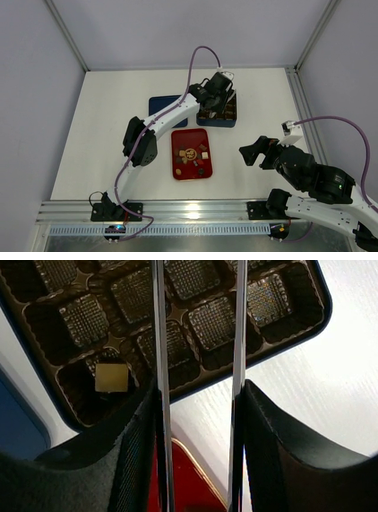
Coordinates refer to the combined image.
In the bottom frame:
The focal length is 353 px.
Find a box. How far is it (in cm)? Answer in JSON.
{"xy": [327, 305], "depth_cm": 21.7}
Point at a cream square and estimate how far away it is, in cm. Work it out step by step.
Location: (110, 376)
Edge pixels: (95, 377), (128, 377)
Span in pixels = 128 - 95 = 33 px
Actual span ≈ 2.3 cm
Depth = focal length · actual span / span in pixels = 353 · 2.3 / 33 = 24.6 cm
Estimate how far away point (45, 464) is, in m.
0.067
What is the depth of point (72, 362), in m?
0.228
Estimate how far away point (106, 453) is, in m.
0.075
